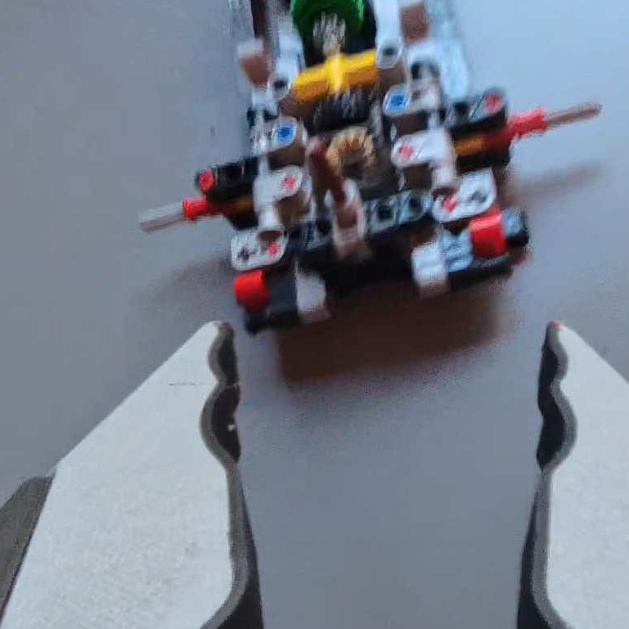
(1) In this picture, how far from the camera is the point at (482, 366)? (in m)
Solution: around 0.175 m
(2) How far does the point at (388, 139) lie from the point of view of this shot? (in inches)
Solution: around 7.2 in
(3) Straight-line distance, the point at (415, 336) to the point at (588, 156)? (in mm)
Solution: around 72 mm
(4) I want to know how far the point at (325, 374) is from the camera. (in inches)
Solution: around 7.5 in
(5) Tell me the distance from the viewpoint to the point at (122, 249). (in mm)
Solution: around 231 mm
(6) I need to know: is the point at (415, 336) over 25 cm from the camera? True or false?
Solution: false
